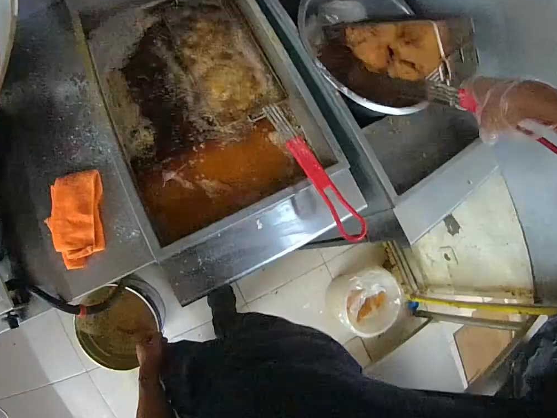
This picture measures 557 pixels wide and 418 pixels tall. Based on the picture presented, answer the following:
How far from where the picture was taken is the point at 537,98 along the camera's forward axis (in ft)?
0.853

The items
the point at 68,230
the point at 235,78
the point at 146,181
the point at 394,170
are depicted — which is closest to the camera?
the point at 68,230

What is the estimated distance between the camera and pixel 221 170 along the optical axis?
2.126 ft

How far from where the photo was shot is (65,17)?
1.930ft

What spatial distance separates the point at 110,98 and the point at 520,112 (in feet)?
2.284

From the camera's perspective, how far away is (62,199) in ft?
1.816

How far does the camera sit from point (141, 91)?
2.076 ft

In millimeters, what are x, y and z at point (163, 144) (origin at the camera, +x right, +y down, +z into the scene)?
(-224, -123, 634)

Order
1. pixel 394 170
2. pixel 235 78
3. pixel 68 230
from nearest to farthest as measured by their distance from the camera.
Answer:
pixel 68 230 < pixel 235 78 < pixel 394 170

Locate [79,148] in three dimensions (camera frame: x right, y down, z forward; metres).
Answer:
(-0.406, -0.115, 0.605)

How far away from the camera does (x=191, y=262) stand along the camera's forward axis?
1.829 ft

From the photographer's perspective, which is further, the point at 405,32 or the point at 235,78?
the point at 235,78

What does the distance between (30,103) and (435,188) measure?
919 mm

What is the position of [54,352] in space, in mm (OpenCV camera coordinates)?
(-957, 643, 1152)

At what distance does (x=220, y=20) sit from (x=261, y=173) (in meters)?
0.370

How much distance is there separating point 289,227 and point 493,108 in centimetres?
39.6

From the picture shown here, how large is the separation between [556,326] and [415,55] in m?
0.844

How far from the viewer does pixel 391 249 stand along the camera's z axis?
4.869ft

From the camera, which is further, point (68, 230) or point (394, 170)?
point (394, 170)

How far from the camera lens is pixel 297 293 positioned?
1474 mm

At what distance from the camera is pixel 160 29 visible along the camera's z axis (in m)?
0.647

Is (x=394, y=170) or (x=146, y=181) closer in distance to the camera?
(x=146, y=181)

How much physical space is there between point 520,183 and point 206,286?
3.017 ft
